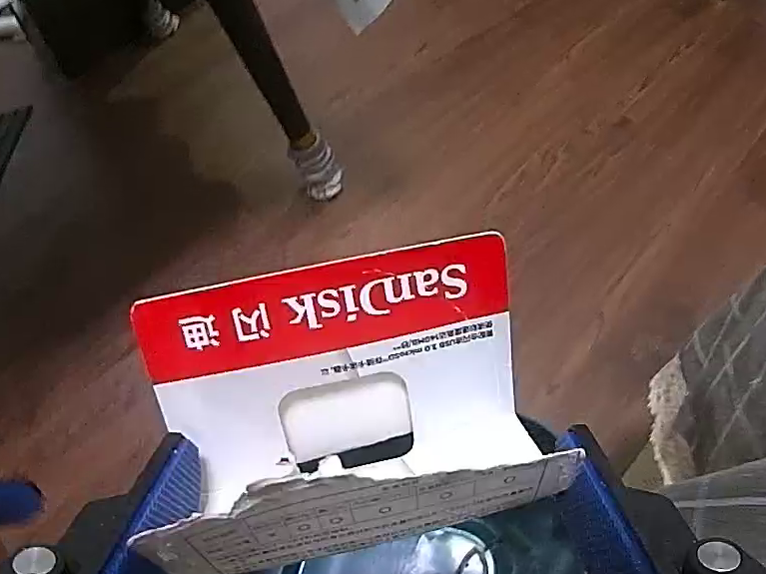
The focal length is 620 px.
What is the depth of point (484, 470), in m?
0.095
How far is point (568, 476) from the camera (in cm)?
10.3
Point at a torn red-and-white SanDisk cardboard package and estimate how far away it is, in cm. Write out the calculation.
Position in the image: (346, 400)
Edges: (308, 267), (366, 545)
Size in pixels = √((366 - 308)² + (545 - 267)²) = 284 px
Physical size ≈ 5.3 cm
Depth = focal length · physical size / size in pixels = 620 · 5.3 / 284 = 11.6 cm
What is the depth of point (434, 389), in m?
0.127
